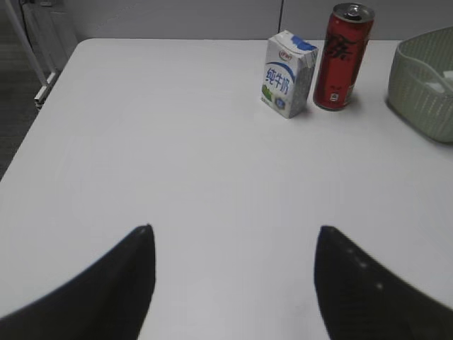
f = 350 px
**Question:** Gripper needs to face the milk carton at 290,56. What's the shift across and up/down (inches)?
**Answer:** 3.0 to the right / 1.4 up

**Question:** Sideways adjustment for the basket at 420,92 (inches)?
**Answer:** 9.8 to the right

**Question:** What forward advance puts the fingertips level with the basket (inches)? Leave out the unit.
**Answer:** 14.1

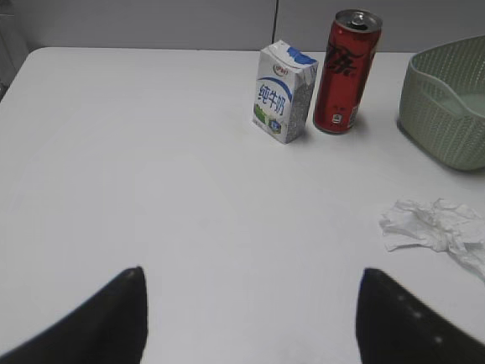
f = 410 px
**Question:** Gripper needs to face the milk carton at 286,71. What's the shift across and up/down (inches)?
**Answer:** 1.7 to the right / 1.2 up

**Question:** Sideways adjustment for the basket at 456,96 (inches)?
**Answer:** 8.7 to the right

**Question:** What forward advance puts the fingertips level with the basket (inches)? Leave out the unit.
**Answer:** 13.6

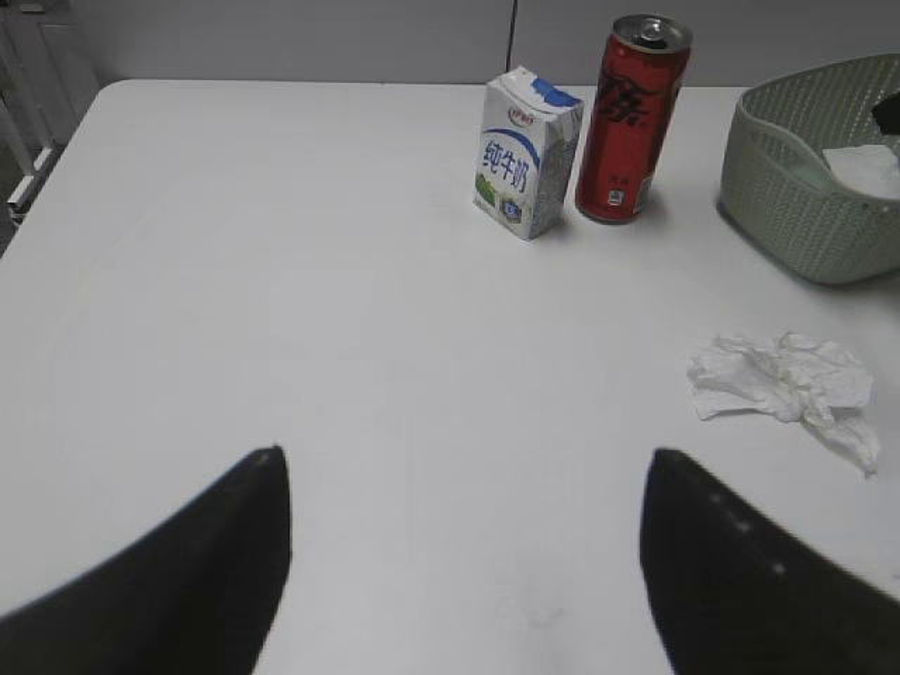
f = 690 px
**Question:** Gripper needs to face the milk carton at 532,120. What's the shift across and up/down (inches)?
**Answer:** 1.9 to the right / 1.2 up

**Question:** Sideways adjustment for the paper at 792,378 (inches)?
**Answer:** 8.0 to the right

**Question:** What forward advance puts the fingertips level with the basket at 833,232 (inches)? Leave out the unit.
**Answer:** 13.5

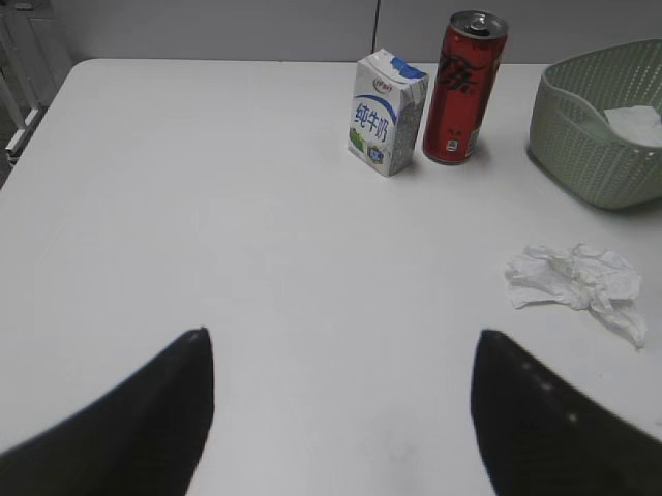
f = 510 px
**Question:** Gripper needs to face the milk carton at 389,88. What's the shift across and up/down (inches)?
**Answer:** 1.8 to the right / 1.2 up

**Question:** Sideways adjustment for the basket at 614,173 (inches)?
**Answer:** 9.7 to the right

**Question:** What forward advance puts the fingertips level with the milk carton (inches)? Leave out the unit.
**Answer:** 14.3

